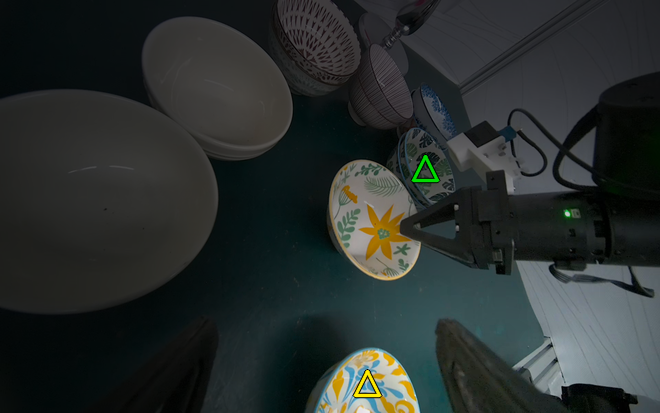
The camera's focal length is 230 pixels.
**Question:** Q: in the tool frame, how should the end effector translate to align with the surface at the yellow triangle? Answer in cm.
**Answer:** 3.9 cm to the right, 15.8 cm down

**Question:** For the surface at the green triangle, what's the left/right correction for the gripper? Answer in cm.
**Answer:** 15.7 cm to the right

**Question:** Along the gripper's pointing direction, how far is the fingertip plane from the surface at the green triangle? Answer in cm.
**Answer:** around 28.9 cm

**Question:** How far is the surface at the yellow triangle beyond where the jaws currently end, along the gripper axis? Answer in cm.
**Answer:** around 6.2 cm

